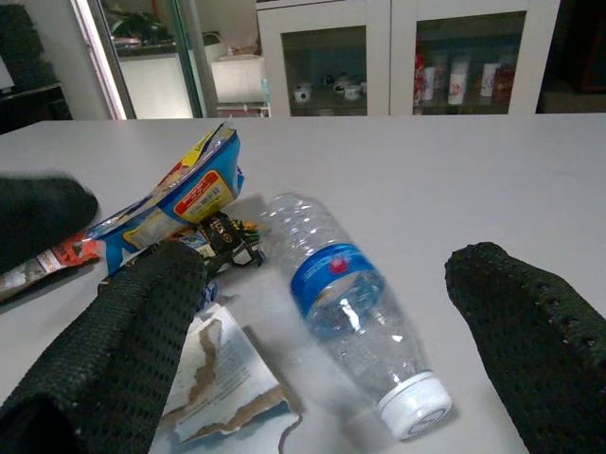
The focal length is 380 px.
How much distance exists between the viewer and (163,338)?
75 mm

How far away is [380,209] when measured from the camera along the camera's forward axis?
0.334 meters

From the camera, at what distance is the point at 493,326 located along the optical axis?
8.2 centimetres

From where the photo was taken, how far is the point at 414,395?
16.5 centimetres

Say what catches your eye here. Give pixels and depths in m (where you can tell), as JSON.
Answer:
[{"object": "clear plastic bottle", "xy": [346, 294]}, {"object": "torn white paper scrap", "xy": [222, 379], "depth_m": 0.193}]

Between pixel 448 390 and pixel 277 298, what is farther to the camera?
pixel 277 298

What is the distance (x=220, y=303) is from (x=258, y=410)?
0.321ft

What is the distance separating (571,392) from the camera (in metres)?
0.061

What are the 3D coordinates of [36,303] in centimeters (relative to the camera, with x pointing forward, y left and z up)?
(28.3, 20.0, -5.7)

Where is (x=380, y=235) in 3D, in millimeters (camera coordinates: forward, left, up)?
(302, -65, -6)

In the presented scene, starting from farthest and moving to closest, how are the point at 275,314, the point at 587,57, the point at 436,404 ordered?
the point at 587,57 > the point at 275,314 > the point at 436,404

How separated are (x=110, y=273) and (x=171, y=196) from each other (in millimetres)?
69

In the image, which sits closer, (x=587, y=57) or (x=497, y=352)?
(x=497, y=352)

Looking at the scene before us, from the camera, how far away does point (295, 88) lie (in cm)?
104.6

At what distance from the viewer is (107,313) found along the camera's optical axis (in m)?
0.065

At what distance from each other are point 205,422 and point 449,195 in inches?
10.59

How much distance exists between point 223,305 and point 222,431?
0.315ft

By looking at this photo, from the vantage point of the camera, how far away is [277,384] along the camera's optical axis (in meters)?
0.188
